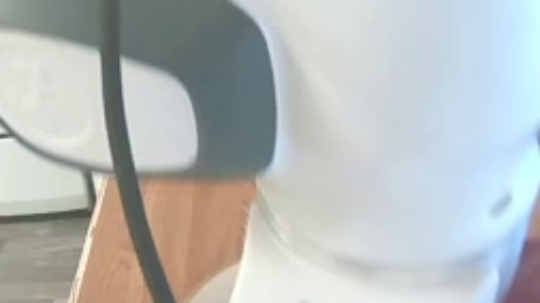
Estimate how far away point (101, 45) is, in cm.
20.3
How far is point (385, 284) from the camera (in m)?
0.242
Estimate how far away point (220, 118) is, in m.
0.208
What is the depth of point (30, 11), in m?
0.207
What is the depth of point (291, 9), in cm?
19.2
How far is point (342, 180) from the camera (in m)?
0.225
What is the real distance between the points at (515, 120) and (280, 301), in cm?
8.9
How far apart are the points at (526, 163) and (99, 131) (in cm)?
11.8
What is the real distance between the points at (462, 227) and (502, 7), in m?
0.073
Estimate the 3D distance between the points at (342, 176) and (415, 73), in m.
0.044
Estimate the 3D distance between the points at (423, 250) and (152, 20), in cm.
10.1
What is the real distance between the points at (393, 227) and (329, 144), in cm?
3.4
